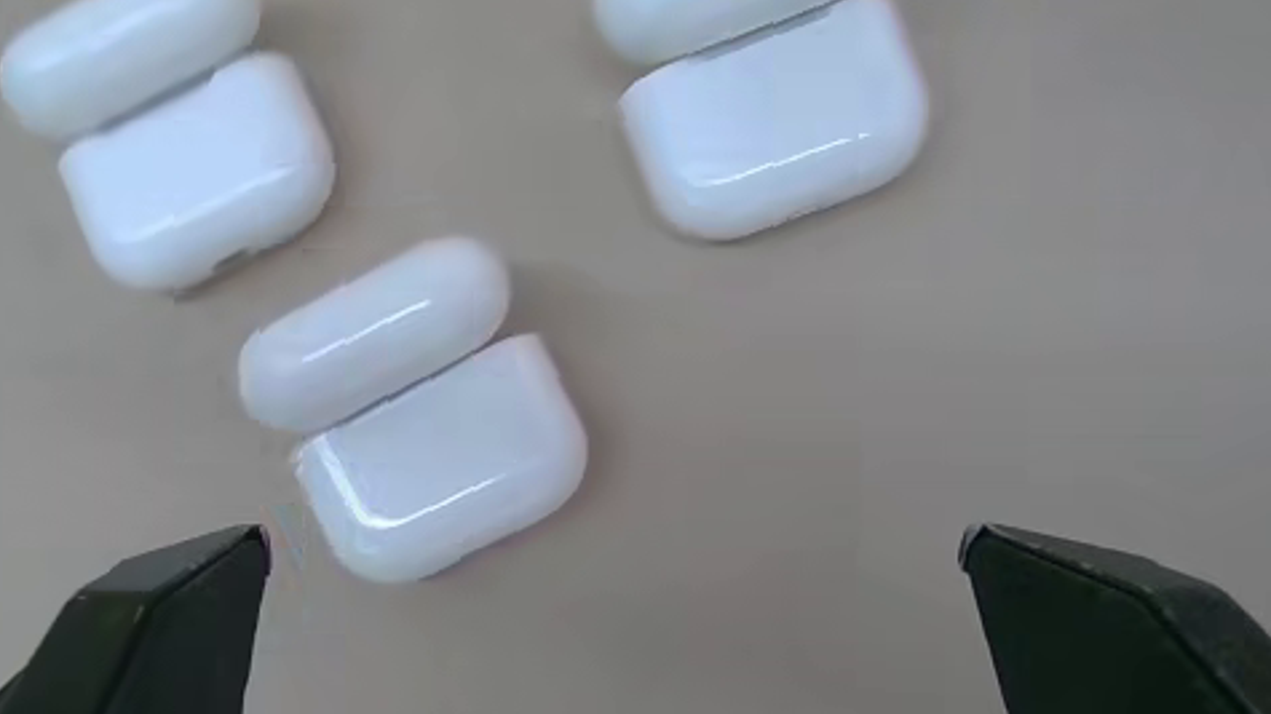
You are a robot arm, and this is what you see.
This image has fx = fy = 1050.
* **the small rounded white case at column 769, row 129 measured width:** 29 millimetres
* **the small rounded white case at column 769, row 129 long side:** 46 millimetres
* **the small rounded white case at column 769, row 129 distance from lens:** 165 millimetres
